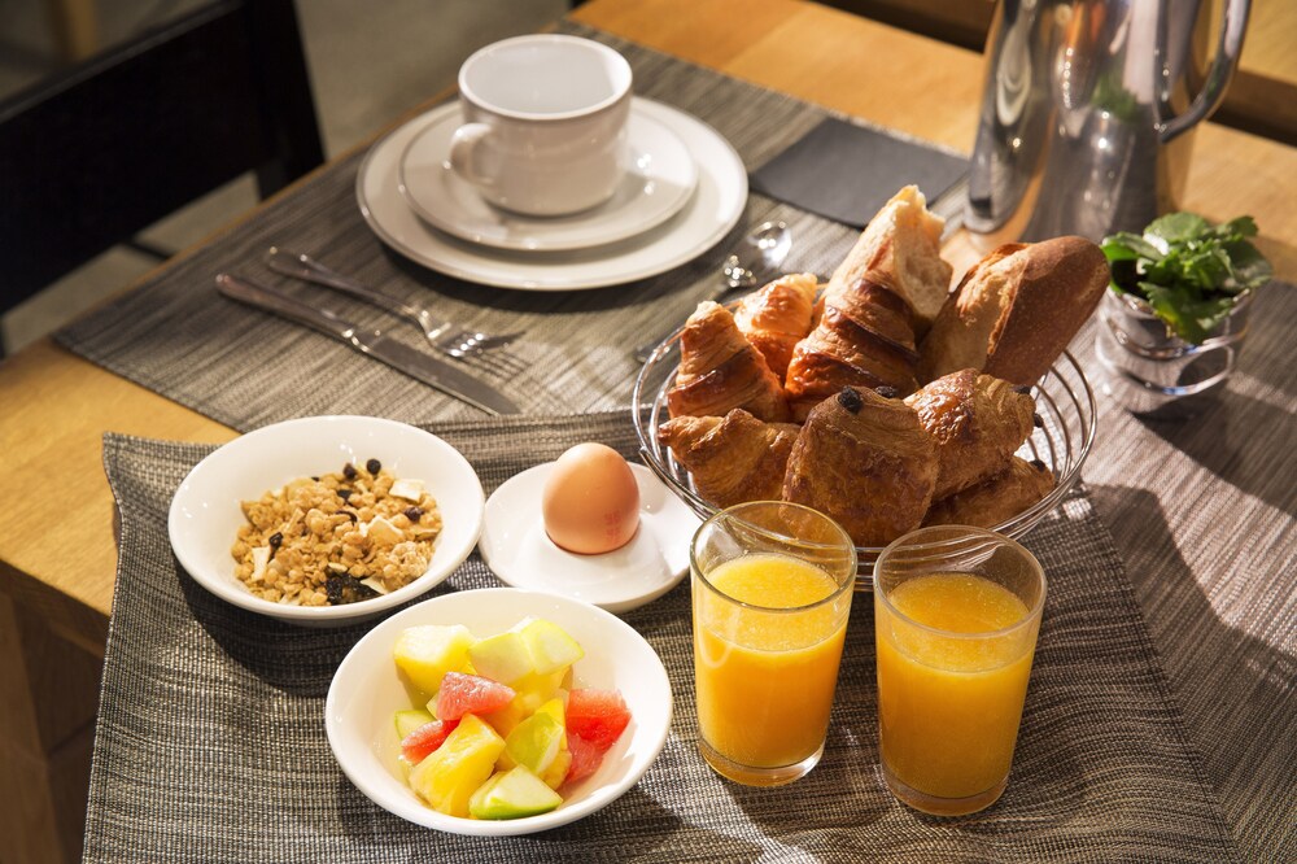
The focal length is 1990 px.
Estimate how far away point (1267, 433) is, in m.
0.99
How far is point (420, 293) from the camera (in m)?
1.09
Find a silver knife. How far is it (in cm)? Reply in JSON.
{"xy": [370, 345], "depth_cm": 103.9}
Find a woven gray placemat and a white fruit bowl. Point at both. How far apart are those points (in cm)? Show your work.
Woven gray placemat: pixel (288, 794), depth ≈ 81.2 cm
White fruit bowl: pixel (490, 616), depth ≈ 84.3 cm
Difference in the image plane ≈ 10.6 cm
Depth difference = 84.3 − 81.2 = 3.1 cm
Distance = √(difference in the image plane² + depth difference²) = √(10.6² + 3.1²) = 11.0 cm
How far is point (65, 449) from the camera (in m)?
0.98
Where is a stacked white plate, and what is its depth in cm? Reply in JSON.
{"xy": [558, 249], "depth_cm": 108.5}
